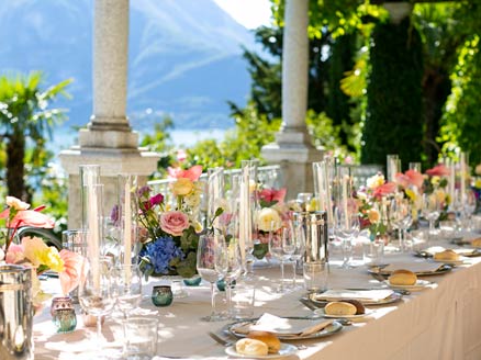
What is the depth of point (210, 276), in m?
2.512
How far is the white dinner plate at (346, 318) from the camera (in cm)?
260.7
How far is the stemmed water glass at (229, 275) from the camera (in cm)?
250.4
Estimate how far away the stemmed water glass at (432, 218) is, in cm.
470.7
